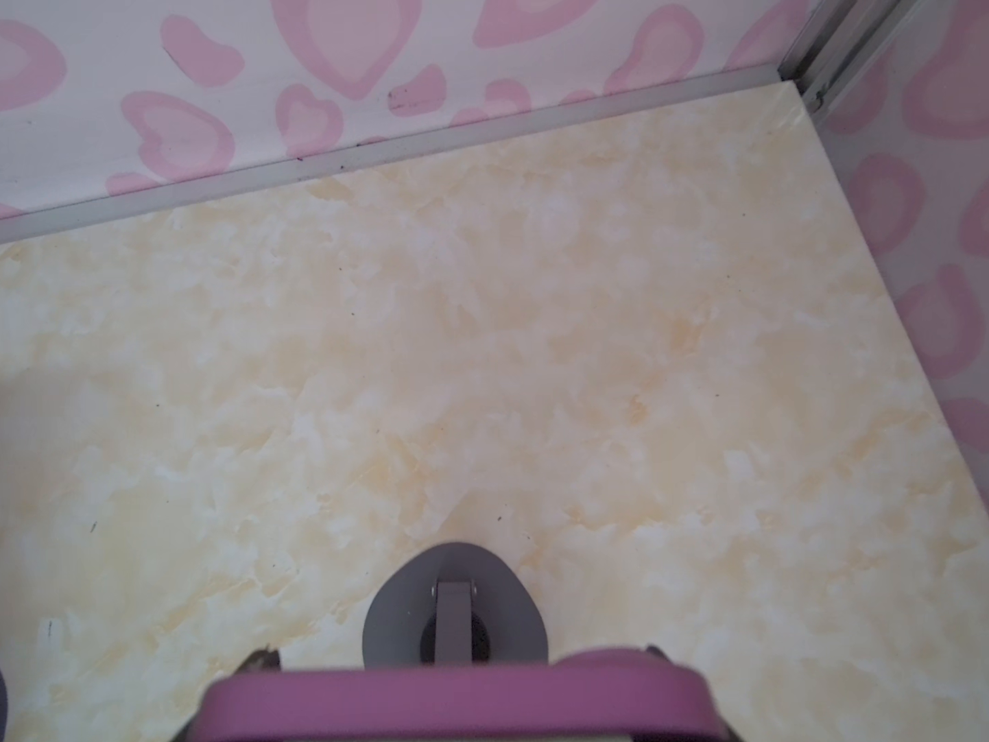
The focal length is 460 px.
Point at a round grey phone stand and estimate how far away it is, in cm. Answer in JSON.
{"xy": [451, 609], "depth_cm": 20.4}
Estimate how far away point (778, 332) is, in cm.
24.9
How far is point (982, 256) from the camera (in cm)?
25.5
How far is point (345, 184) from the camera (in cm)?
27.9
